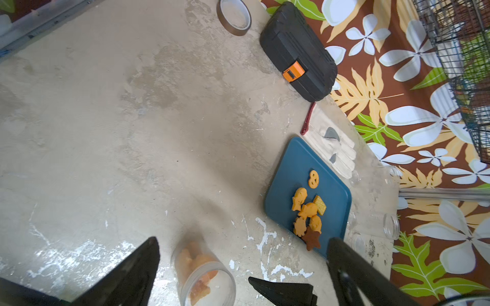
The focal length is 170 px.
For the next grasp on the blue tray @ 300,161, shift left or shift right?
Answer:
Right
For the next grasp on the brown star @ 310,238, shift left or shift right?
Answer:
Right
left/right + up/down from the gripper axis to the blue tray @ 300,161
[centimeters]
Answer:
Right: 15.7 centimeters, then down: 14.9 centimeters
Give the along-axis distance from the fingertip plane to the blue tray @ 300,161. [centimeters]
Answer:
Approx. 35.0 centimeters
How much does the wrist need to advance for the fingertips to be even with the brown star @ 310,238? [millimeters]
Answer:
Approx. 225 millimeters
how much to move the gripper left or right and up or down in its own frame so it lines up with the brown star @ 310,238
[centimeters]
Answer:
Right: 16.6 centimeters, then down: 28.5 centimeters
